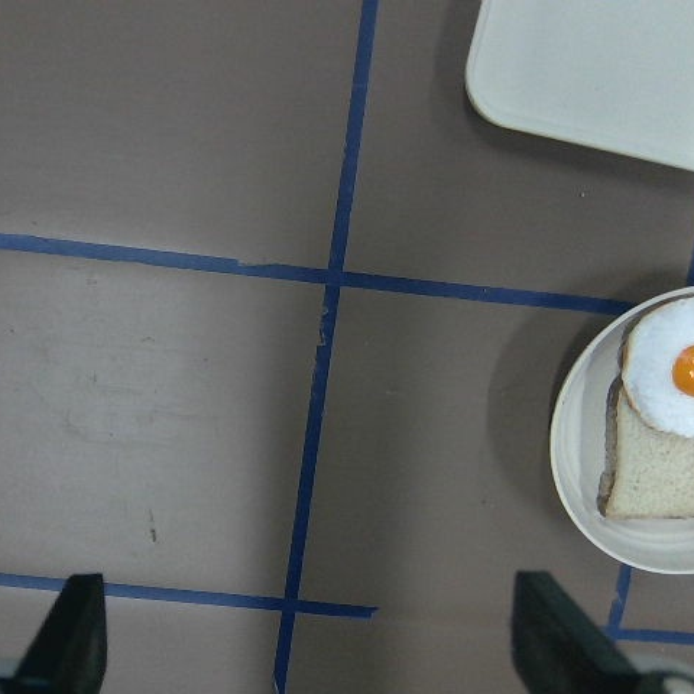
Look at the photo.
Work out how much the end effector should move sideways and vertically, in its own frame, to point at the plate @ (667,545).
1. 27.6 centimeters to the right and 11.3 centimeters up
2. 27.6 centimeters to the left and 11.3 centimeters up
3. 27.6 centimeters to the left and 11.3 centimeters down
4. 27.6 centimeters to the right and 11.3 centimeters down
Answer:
4. 27.6 centimeters to the right and 11.3 centimeters down
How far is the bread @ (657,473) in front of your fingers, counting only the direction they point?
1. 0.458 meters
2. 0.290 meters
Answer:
2. 0.290 meters
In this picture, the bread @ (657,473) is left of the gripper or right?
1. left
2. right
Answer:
2. right
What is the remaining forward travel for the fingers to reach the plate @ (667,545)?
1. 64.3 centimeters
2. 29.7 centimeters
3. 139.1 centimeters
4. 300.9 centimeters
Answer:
2. 29.7 centimeters
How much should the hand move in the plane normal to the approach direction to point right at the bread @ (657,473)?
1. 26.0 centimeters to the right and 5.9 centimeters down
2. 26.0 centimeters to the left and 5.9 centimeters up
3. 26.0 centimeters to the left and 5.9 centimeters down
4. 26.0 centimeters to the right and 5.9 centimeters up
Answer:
1. 26.0 centimeters to the right and 5.9 centimeters down
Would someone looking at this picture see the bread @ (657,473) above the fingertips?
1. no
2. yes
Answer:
2. yes
